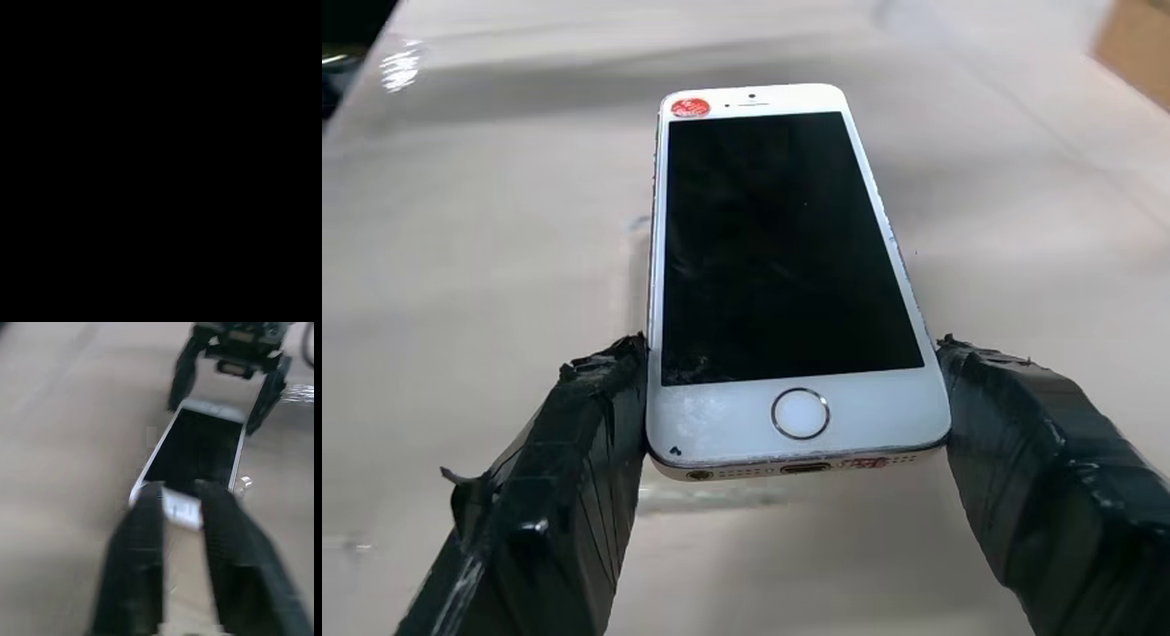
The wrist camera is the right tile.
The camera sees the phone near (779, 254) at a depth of 11.8 centimeters.
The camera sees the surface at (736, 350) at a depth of 10.1 centimeters.
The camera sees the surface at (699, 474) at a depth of 9.1 centimeters.
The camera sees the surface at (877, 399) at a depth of 9.4 centimeters.
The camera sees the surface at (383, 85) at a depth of 30.3 centimeters.
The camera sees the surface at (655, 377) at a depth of 9.7 centimeters.
